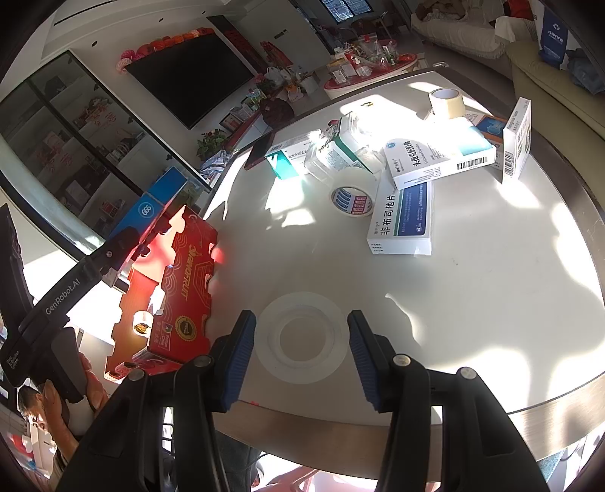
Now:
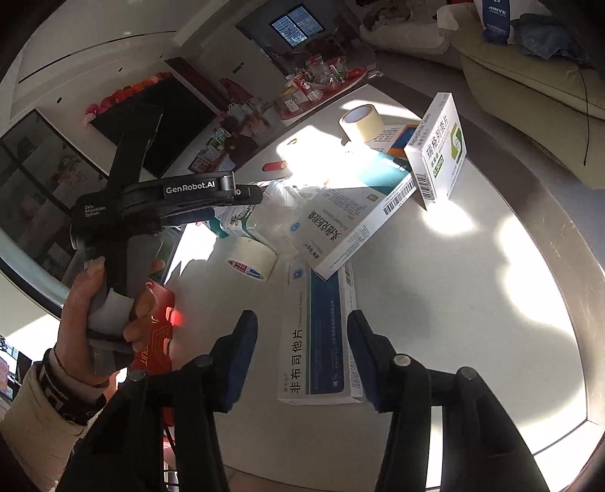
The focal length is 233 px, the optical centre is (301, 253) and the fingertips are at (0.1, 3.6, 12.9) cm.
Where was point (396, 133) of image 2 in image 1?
[477, 118]
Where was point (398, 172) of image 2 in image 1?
[486, 145]
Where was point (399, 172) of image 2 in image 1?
[487, 145]
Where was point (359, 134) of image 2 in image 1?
[446, 110]
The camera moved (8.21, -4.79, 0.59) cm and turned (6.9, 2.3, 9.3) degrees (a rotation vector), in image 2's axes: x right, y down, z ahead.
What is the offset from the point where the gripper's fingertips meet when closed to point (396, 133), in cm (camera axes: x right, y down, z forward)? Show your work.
In image 1: (477, 118)
Lens distortion: too large to triangulate
Estimated depth ≈ 22.0 cm
Right of the camera ≈ 10.7 cm
Down from the camera ≈ -13.6 cm
From the fingertips = (right, down, depth) - fingertips = (10.7, -13.6, 22.0) - (0.1, 3.6, 12.9) = (10.6, -17.2, 9.1) cm
Between the fingers? no
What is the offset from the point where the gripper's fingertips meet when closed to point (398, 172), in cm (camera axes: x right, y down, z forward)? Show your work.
In image 1: (486, 145)
Lens distortion: too large to triangulate
Estimated depth ≈ 16.6 cm
Right of the camera ≈ 7.7 cm
Down from the camera ≈ -6.5 cm
From the fingertips = (right, down, depth) - fingertips = (7.7, -6.5, 16.6) - (0.1, 3.6, 12.9) = (7.6, -10.1, 3.7) cm
Between the fingers? no
